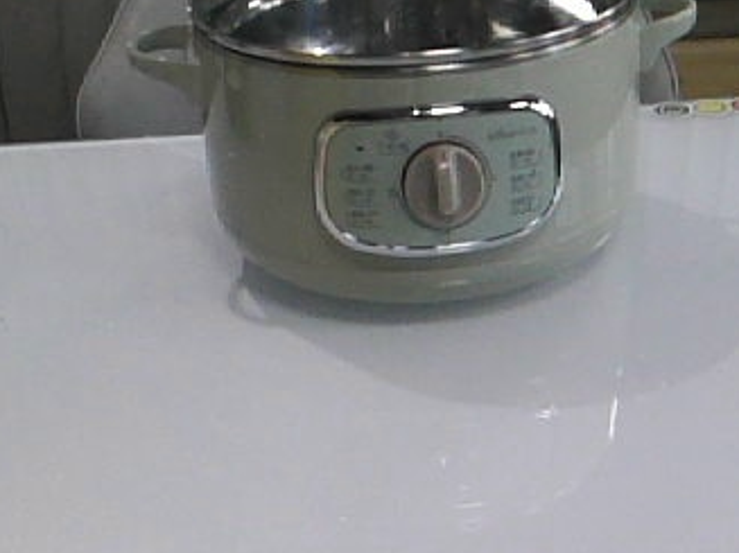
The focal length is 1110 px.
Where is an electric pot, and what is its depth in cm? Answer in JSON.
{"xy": [425, 120], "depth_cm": 51.7}
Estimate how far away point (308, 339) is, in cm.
58.6
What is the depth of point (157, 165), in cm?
78.1
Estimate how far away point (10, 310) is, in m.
0.624
